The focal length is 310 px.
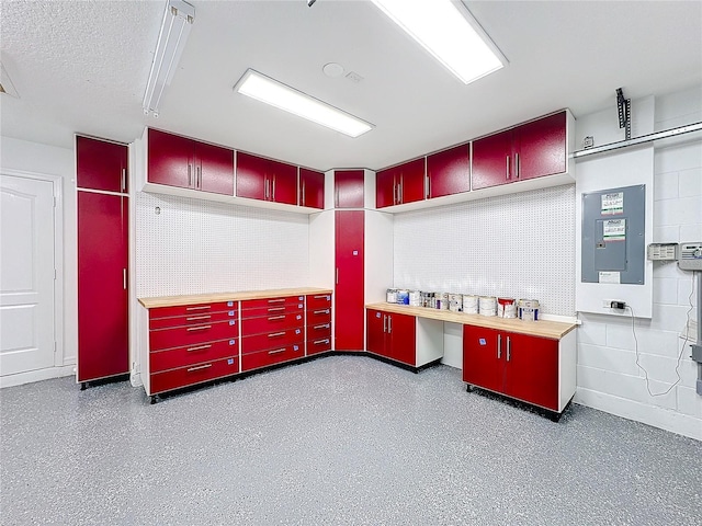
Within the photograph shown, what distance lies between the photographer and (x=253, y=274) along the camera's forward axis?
14.3 feet

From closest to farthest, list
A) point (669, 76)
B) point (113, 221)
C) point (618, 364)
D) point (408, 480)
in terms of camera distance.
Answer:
point (408, 480) → point (669, 76) → point (618, 364) → point (113, 221)

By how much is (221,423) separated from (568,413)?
3.06m

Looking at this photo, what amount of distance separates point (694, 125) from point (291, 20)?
300 cm

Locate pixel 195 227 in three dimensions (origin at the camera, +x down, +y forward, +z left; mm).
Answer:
(-448, 3832, 1949)

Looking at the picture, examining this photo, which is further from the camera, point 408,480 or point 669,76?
point 669,76

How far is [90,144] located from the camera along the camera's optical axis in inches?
132

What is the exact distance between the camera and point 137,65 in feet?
6.98

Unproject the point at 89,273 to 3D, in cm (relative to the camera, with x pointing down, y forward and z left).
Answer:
(11, 333, 286)

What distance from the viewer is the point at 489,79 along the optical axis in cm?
228

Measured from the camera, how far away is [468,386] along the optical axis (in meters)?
3.23

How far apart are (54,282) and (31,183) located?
115 cm

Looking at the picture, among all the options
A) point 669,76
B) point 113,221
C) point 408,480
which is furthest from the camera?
point 113,221

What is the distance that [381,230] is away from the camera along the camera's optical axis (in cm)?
463

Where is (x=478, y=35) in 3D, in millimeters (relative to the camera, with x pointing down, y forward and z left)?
(-1370, 1837, -769)

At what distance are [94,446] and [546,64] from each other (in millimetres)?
4224

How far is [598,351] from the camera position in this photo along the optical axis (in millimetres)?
2857

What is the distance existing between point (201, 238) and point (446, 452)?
352 centimetres

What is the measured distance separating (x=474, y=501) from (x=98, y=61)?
12.1 feet

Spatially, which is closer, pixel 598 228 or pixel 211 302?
pixel 598 228

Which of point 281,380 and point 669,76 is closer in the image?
point 669,76

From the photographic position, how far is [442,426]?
2527mm

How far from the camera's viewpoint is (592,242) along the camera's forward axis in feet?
9.23
